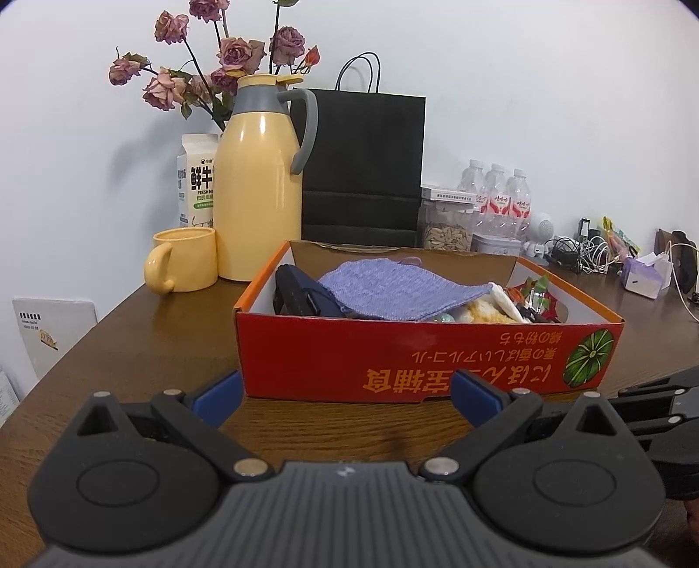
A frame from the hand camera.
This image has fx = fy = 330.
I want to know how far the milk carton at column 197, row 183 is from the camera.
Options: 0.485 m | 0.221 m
0.485 m
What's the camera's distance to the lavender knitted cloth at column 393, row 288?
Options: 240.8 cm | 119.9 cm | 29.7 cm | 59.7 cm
29.7 cm
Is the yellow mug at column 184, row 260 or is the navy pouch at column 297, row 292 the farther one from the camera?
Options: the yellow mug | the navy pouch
the yellow mug
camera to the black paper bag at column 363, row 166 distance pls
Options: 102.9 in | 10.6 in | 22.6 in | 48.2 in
22.6 in
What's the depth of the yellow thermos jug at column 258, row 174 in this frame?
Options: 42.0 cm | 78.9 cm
42.0 cm
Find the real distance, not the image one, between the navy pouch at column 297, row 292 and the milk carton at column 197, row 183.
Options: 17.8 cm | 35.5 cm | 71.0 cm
35.5 cm
